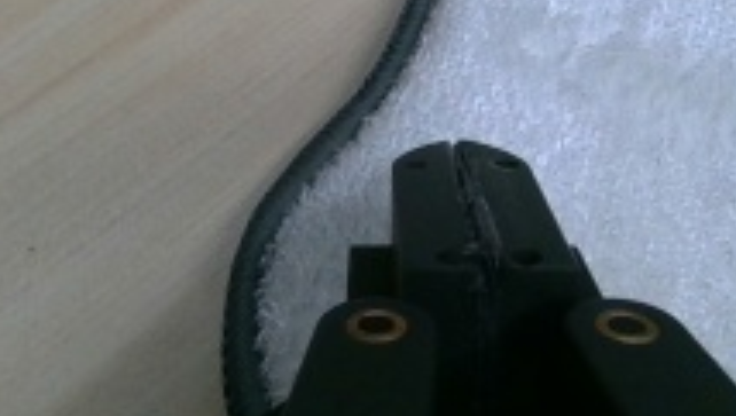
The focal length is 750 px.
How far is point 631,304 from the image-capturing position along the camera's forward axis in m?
0.075

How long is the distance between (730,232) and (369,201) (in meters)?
0.070

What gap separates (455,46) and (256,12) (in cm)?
4.1

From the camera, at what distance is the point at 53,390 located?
12.0 centimetres

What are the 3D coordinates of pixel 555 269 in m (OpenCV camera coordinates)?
(0.020, 0.006, 0.078)

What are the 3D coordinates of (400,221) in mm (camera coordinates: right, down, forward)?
(4, 2, 88)

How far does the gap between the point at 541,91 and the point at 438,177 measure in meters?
0.053

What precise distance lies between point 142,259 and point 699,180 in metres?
0.102

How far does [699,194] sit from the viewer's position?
0.138m

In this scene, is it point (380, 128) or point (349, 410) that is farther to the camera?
point (380, 128)

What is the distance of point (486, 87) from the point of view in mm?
140

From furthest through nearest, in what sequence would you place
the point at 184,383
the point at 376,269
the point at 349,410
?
the point at 184,383 > the point at 376,269 > the point at 349,410

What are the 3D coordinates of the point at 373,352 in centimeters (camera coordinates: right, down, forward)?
(0.1, 1.3, 6.9)

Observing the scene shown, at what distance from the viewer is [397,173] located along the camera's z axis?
3.91 inches

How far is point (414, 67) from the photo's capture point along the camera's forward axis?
0.142 metres

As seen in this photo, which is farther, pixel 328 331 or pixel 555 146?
pixel 555 146

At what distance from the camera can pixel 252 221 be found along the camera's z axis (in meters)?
0.132

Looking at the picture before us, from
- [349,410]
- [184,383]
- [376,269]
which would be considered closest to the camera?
[349,410]

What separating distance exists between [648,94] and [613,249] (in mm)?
33

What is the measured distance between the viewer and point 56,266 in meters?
0.126

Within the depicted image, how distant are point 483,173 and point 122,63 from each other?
0.078m

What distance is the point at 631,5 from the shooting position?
146mm

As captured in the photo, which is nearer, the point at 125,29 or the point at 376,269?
the point at 376,269
